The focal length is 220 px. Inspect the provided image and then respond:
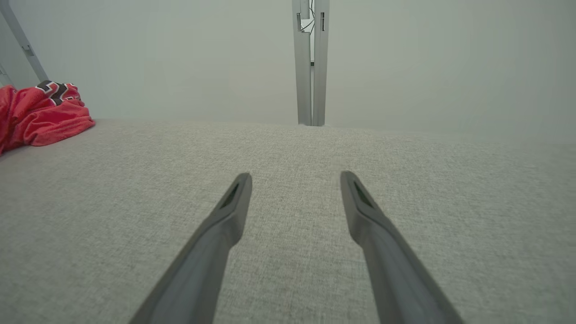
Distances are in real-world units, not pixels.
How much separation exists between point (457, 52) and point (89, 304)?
2.094 ft

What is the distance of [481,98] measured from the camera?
0.474 meters

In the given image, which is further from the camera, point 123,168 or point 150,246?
point 123,168

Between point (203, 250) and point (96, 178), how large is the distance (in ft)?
0.716

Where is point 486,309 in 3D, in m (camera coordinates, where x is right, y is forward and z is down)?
(0.095, 0.101, 0.071)

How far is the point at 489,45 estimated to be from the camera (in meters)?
0.422

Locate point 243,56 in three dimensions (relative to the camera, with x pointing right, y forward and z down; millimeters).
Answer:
(-114, 569, -271)

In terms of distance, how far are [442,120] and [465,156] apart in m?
0.372

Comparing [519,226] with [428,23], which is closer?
[519,226]

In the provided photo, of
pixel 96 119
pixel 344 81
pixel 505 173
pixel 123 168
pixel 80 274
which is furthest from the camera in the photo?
pixel 344 81

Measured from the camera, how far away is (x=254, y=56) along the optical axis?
0.562 meters

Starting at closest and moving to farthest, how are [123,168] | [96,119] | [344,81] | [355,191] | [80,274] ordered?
1. [355,191]
2. [80,274]
3. [123,168]
4. [96,119]
5. [344,81]

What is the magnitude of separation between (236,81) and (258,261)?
570mm

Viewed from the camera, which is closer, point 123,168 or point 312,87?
point 123,168

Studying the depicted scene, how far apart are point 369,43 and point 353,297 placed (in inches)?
20.27

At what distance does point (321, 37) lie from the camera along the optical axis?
1.644ft

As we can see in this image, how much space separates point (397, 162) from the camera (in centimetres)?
21.0

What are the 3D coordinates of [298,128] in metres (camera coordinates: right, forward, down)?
(0.014, 0.307, -0.045)

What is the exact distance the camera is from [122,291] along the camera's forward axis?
119 mm

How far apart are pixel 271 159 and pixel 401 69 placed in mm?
428

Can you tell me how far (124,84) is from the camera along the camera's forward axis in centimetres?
71.7

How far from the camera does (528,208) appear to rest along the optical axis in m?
0.153

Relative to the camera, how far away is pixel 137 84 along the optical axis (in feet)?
2.310
